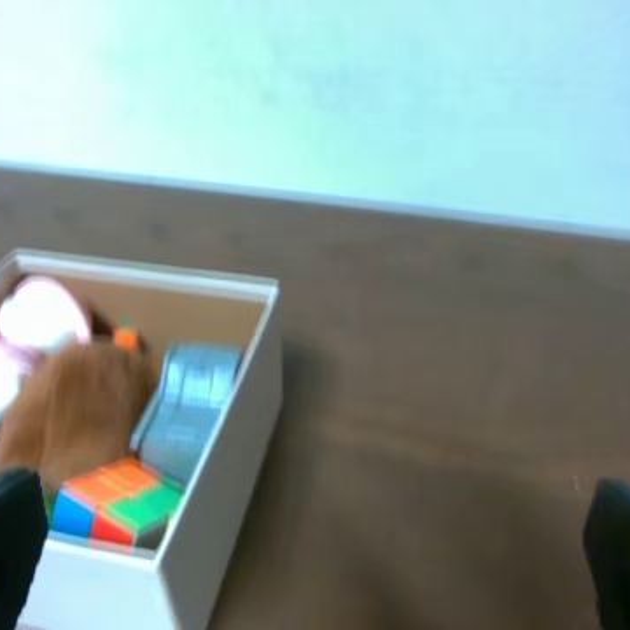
Question: How much further along its pointing direction must the tool tip go to reach the level of the colourful cube @ (114, 504)?
Answer: about 12.8 cm

Question: Ignoring left-right and up-down, how far ahead of the fingers along the gripper's pointing direction is the brown plush toy @ (72, 417)?
Answer: about 17.0 cm

Question: So is the brown plush toy @ (72, 417) left of the fingers, or right of them?
Answer: left

Question: Which way, and how far, should the hand shift sideways to be centered on the colourful cube @ (114, 504)?
Answer: left by 8.9 cm

